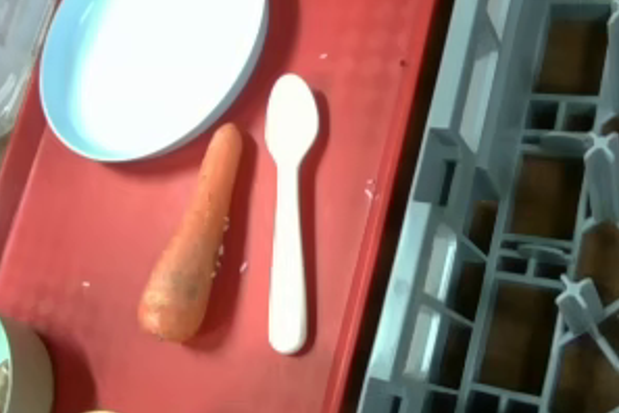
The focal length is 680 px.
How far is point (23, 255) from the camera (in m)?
0.471
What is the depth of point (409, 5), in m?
0.388
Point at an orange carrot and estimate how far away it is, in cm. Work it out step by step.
Pixel: (171, 311)
Edges: (162, 337), (233, 126)
Span in the image = √((233 - 162)² + (337 - 126)²) = 223 px
Physical span ≈ 13.0 cm
Depth = focal length × physical span / span in the image = 680 × 13.0 / 223 = 39.6 cm
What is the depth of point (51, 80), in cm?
47.9
